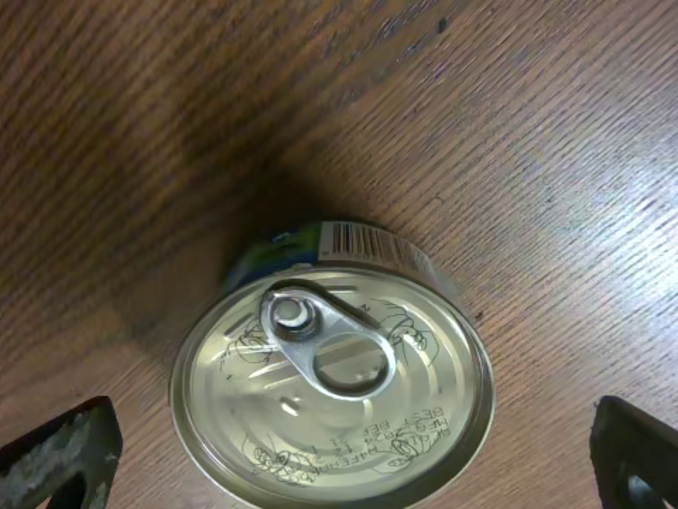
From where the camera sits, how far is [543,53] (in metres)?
0.109

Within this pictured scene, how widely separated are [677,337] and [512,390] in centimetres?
5.4

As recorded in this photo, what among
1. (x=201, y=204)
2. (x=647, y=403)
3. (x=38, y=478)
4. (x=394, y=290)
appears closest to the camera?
(x=38, y=478)

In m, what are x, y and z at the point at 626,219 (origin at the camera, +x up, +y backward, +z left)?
(0.010, -0.124, -0.081)

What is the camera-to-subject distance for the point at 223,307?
9.9cm

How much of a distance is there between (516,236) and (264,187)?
2.79 inches

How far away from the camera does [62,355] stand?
144mm

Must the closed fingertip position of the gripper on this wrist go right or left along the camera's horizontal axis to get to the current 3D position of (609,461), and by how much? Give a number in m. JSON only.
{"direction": "right", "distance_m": 0.049}

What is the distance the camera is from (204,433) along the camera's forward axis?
0.367 feet

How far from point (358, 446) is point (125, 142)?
9.8 cm

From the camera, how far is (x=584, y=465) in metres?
0.158

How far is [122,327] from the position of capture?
5.50 inches

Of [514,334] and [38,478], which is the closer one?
[38,478]

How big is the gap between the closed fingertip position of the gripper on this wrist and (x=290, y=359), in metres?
0.021

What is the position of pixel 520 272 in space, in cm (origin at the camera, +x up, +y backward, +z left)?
(-0.5, -13.1, -5.3)

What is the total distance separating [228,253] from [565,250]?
3.78 inches

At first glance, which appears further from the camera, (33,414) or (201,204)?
(33,414)

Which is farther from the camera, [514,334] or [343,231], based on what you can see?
[514,334]

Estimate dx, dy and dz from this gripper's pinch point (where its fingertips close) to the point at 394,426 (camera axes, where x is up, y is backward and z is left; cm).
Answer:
(-0.8, -1.9, -1.0)

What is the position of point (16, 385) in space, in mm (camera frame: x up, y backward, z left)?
(-41, -148, 102)

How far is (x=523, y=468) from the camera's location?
0.159 meters

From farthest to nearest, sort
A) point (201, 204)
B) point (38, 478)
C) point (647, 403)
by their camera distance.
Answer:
point (647, 403) → point (201, 204) → point (38, 478)

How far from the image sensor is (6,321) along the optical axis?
14.0 centimetres

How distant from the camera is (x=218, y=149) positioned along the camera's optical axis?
11.9 centimetres

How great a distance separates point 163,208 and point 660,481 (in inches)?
4.87

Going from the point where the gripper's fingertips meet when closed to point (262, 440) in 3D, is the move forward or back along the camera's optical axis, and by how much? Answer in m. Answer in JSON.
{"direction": "forward", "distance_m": 0.020}

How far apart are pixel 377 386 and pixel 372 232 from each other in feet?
0.125
